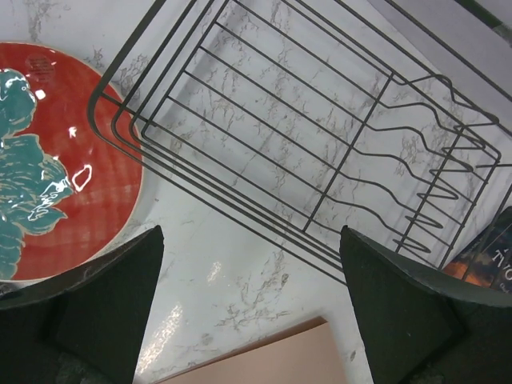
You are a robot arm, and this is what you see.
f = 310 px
Is the gripper's left side, from the camera's view, the side facing the teal flower seen at [34, 183]? -> yes
Would shoving the red plate seen at [104, 176] leftward bring it closer to the middle of the picture? -> no
Which way should the red plate seen at [104, 176] slide to get closer to the centre of the photo, left or right? -> right
